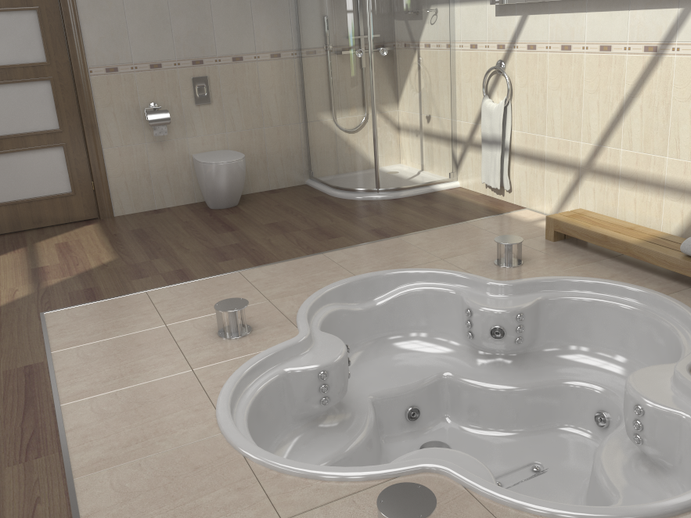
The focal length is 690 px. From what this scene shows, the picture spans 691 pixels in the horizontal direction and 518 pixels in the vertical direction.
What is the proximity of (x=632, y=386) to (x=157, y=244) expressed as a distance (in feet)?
9.71

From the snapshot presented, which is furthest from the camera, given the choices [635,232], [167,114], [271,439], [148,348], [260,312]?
[167,114]

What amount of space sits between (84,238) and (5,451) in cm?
252

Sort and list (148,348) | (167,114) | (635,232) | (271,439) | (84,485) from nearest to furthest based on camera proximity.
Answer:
(84,485)
(271,439)
(148,348)
(635,232)
(167,114)

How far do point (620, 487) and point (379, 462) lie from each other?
3.36 feet

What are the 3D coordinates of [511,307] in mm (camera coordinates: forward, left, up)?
(3231, -774, -228)

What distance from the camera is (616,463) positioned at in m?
2.65

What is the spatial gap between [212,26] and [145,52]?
1.72ft

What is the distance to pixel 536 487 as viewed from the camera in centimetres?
293

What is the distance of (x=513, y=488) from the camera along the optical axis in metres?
2.93

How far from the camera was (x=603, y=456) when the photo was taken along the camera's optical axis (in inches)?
106

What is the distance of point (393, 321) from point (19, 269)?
222 cm

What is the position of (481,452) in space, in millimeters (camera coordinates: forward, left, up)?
(3178, -622, -884)

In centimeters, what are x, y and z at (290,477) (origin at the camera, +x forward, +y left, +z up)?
(207, 16, -65)

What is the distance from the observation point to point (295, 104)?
548 cm

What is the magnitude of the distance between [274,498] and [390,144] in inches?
133

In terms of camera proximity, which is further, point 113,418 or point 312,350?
point 312,350

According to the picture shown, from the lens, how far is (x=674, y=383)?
8.12ft

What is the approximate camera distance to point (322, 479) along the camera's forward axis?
2050mm

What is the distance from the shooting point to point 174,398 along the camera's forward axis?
2.56 meters

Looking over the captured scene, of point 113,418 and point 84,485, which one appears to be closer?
point 84,485

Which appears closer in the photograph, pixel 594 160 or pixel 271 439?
pixel 271 439

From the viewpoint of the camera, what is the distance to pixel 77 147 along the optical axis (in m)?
4.89
